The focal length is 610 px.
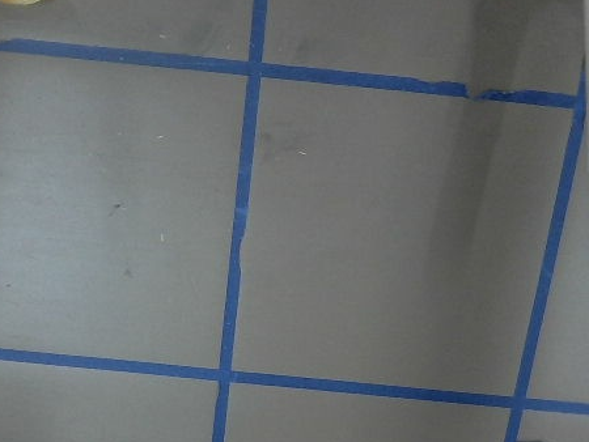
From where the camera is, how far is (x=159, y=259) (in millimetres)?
463

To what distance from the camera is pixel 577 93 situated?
44.6cm

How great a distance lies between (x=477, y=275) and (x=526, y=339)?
68 millimetres

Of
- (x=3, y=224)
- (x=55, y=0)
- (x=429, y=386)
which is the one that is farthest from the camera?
(x=429, y=386)

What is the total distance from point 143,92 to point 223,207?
101 mm

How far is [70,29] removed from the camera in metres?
0.431

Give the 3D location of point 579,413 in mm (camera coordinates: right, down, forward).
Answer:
(231, 157, 495)

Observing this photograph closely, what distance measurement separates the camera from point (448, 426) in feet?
1.623

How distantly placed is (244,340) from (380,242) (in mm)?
132

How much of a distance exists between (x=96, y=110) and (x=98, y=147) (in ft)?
0.087

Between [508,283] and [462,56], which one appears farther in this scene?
[508,283]

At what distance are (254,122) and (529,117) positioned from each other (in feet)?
0.656

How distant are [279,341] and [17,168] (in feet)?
0.783

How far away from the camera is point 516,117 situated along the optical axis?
0.449 meters

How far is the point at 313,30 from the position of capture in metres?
0.435

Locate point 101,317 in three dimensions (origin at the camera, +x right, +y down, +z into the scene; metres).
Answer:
(-0.152, 0.076, 0.471)

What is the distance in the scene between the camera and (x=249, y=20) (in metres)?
0.432

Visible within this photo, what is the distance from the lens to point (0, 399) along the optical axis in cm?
48.3

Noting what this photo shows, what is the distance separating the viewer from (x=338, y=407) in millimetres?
490

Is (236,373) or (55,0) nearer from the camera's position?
(55,0)

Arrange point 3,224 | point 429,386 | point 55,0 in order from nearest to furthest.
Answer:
point 55,0, point 3,224, point 429,386

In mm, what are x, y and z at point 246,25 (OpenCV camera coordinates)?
(-34, -138, 433)

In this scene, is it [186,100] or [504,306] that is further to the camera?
[504,306]
